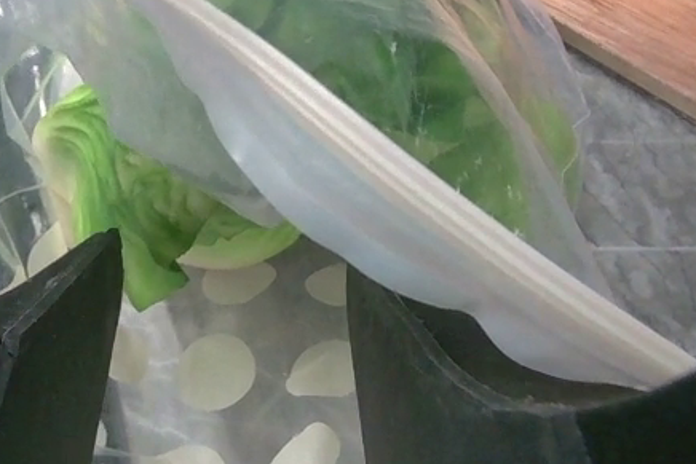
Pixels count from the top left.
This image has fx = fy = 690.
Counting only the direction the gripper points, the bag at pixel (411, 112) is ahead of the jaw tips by 3.4 cm.
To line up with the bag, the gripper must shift right.
